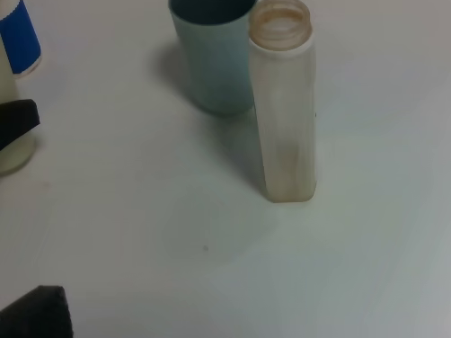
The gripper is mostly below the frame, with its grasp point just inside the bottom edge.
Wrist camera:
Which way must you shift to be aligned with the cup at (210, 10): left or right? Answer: Left
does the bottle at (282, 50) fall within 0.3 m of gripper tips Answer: Yes
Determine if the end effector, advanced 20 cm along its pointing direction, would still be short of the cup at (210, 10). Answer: Yes
